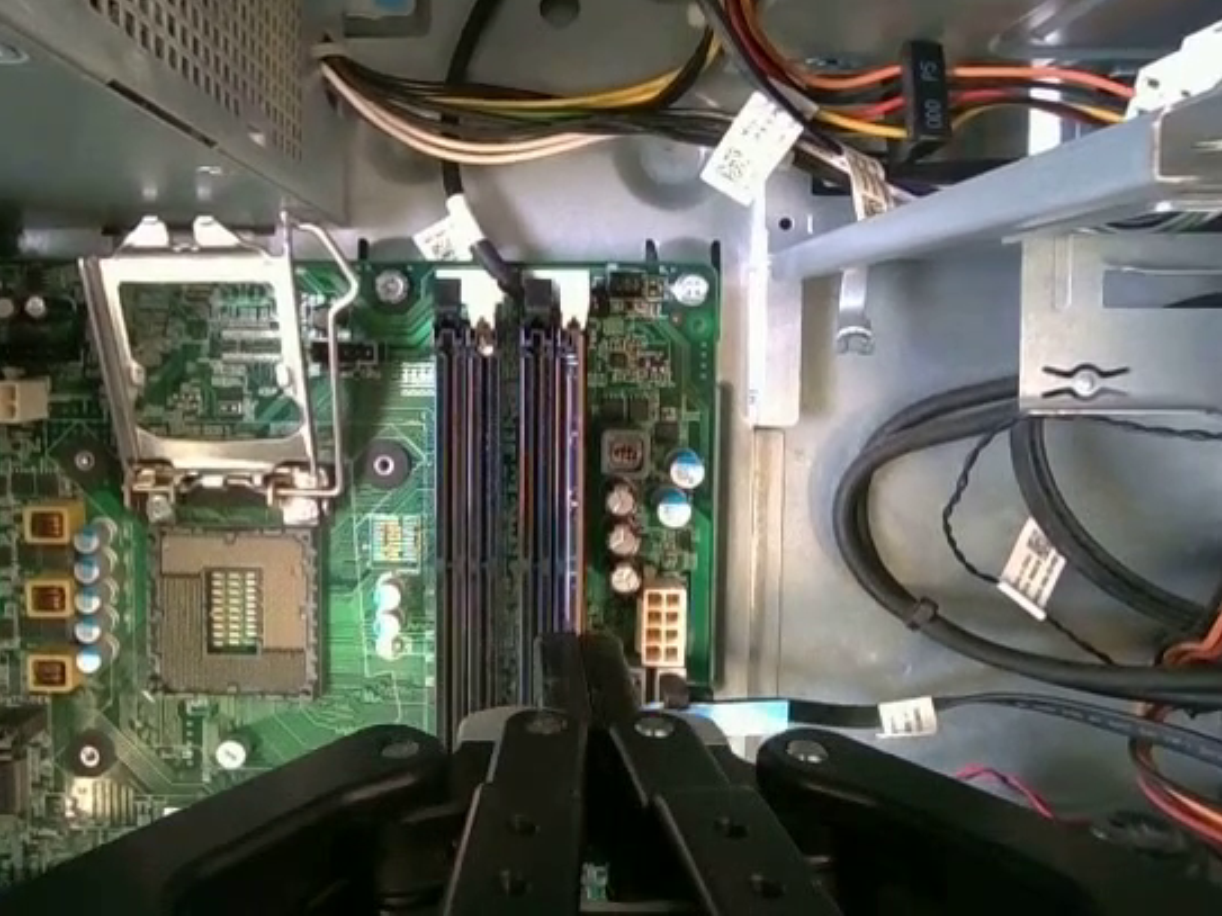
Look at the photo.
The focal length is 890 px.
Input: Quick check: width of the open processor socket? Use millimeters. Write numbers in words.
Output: thirty-eight millimetres
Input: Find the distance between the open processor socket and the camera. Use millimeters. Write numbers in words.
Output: two hundred twenty millimetres
